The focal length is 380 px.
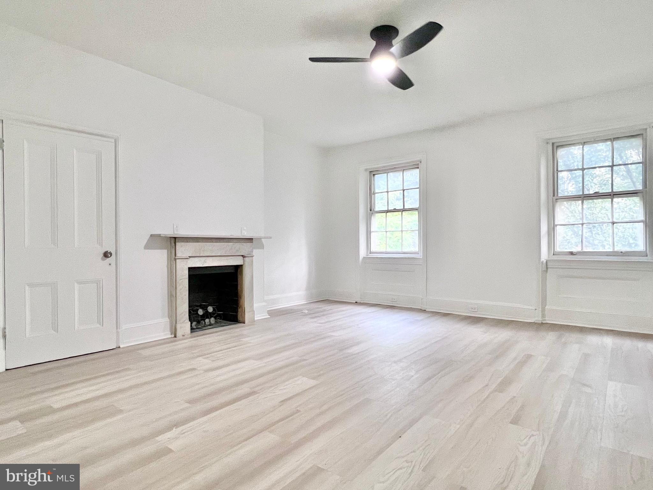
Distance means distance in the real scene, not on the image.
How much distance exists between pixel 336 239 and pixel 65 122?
4.58 metres

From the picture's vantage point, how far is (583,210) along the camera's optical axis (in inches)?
189

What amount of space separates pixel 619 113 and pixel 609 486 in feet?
14.6

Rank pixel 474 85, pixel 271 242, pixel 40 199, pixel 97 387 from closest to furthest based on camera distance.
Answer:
pixel 97 387, pixel 40 199, pixel 474 85, pixel 271 242

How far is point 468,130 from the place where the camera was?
18.2 ft

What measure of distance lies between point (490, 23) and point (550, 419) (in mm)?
2974

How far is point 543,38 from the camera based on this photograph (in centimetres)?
332

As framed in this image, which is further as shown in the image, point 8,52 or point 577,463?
point 8,52

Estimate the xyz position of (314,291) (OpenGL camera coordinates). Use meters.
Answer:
(-0.22, -0.85, -6.98)

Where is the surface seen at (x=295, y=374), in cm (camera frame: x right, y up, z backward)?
(-24, -101, -296)

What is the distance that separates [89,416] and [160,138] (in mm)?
2928

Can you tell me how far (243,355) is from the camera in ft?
11.4

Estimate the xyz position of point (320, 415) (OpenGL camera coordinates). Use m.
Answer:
(-0.03, -1.01, -2.25)

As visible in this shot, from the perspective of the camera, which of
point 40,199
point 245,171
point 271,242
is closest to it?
point 40,199

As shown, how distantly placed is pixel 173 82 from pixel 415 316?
423cm

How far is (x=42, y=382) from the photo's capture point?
2.80 metres

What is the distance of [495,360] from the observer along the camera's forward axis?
3334 millimetres

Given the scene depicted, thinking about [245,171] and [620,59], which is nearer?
[620,59]

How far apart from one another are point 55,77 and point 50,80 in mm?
55

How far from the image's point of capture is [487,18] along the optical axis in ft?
10.0

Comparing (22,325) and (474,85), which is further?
(474,85)

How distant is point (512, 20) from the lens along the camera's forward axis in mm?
3070

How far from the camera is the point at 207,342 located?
3979 millimetres
